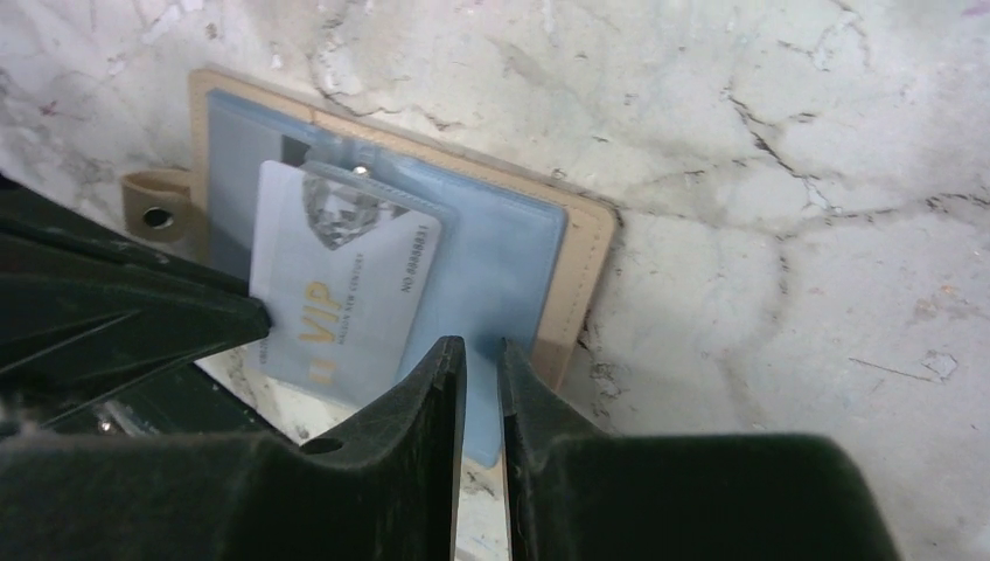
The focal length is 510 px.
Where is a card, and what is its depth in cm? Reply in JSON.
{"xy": [344, 244], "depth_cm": 15.6}
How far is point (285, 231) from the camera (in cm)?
15.5
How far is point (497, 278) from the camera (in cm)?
15.3
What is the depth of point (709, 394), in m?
0.142
